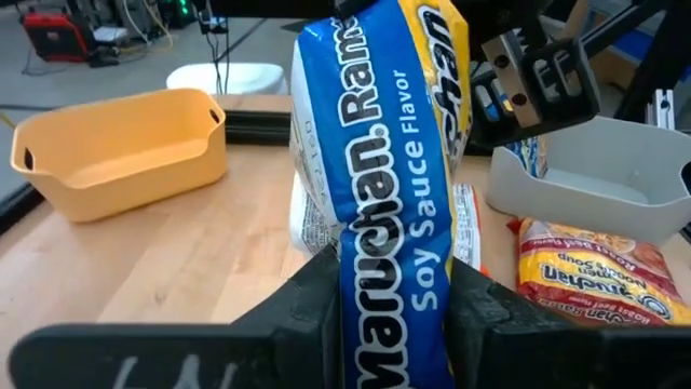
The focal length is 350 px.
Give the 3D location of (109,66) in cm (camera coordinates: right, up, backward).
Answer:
(-214.0, 117.7, -310.2)

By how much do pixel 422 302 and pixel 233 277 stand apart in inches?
11.09

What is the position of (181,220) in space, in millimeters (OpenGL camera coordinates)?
(-181, -25, -380)

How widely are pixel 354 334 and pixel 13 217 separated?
18.26 inches

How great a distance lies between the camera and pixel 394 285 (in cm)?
7.3

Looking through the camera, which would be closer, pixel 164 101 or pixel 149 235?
pixel 149 235

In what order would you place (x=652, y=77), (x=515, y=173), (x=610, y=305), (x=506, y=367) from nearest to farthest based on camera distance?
(x=506, y=367) < (x=610, y=305) < (x=515, y=173) < (x=652, y=77)

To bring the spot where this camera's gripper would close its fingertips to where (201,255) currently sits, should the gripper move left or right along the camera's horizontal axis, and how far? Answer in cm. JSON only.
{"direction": "left", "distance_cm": 15.4}

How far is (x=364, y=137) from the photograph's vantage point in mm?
78

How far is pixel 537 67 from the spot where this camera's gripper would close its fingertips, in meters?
0.113

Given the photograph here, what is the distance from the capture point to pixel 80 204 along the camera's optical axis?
351 millimetres

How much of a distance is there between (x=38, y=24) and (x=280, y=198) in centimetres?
397.7

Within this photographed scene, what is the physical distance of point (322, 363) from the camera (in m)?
0.062

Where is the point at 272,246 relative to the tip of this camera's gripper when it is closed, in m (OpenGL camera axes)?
(-0.086, -0.030, -0.242)

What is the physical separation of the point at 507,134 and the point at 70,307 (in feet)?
1.180

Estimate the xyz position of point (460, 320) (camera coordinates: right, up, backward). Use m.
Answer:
(0.022, -0.024, -0.069)

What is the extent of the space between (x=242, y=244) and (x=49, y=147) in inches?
10.16

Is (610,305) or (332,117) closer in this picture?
(332,117)

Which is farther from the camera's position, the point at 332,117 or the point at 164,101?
the point at 164,101

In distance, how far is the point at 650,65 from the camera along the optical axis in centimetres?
40.9

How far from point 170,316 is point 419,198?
11.31 inches

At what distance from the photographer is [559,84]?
0.151 meters

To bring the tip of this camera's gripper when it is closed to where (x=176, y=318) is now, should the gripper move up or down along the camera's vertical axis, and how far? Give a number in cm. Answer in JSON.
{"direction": "down", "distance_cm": 8.0}

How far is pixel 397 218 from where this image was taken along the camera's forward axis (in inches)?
2.95

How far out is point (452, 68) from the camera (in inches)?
3.48

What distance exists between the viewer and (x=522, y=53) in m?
0.151

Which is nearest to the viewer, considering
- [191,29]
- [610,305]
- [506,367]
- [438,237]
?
[506,367]
